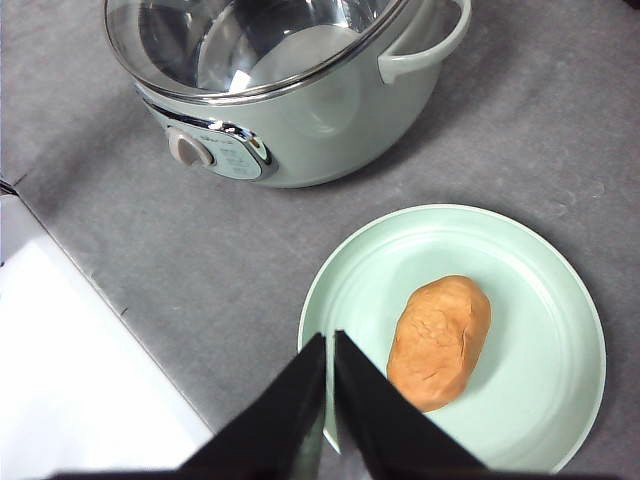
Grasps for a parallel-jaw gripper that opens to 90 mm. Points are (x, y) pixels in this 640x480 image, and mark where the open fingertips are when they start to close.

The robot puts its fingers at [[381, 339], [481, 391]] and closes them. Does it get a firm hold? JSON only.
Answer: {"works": true}

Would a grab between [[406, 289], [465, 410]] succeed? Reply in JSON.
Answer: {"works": true}

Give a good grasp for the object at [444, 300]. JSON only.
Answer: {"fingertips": [[388, 315], [495, 365]]}

